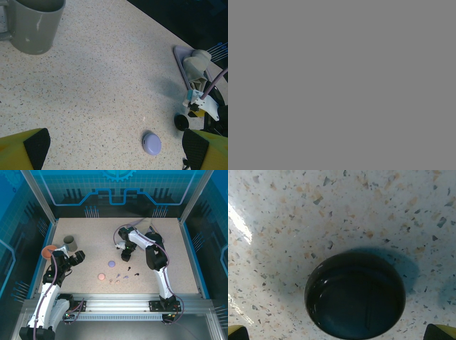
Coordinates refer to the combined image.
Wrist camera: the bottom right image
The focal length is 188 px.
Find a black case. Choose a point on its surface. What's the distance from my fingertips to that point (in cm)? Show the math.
Where the fingertips would meet: at (336, 333), depth ≈ 9.3 cm
Black case: at (354, 296), depth ≈ 8.5 cm
Ahead = object depth − fingertip depth = 8.5 − 9.3 = -0.8 cm
Right of the fingertips ≈ 0.8 cm
Down from the fingertips ≈ -2.0 cm
Distance = √(ahead² + right² + down²) = √((-0.8)² + 0.8² + (-2.0)²) = 2.3 cm
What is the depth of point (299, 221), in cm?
8.7
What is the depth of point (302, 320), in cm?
12.0
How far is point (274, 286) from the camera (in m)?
0.107
